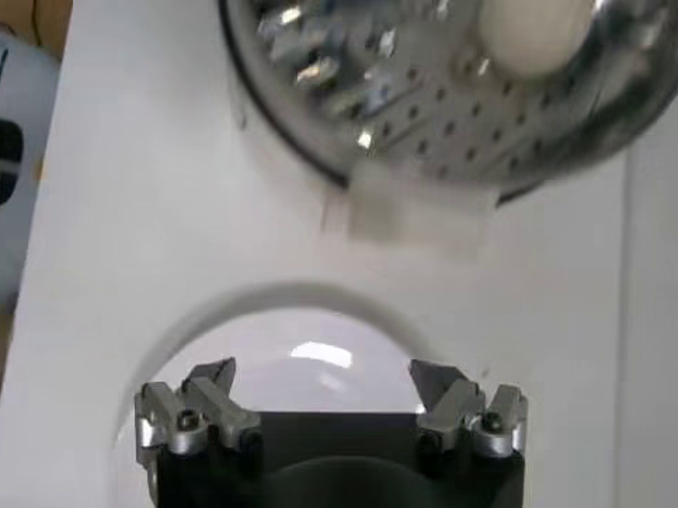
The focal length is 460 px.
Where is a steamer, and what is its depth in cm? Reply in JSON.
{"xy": [410, 128], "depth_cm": 31.3}
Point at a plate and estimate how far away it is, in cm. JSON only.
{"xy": [312, 338], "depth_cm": 41.8}
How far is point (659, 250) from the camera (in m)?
0.48
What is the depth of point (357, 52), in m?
0.31
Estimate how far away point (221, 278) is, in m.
0.43
